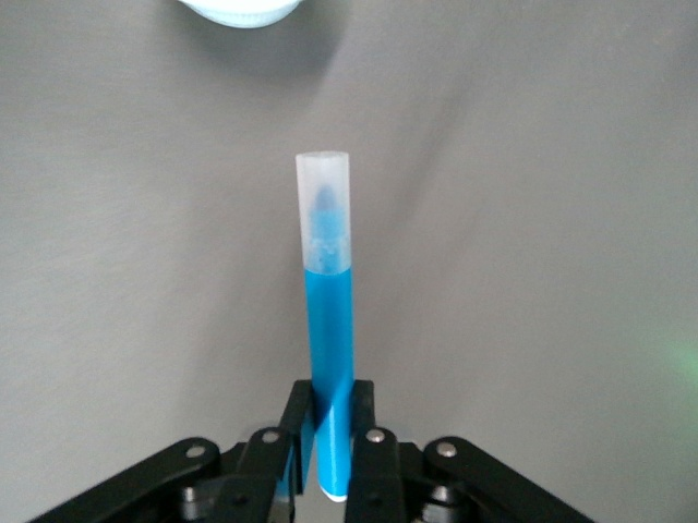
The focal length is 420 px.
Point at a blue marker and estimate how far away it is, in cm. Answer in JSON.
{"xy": [323, 171], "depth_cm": 12.0}
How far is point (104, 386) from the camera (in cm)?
29.9
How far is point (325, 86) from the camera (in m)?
0.253
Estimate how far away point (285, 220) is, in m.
0.281
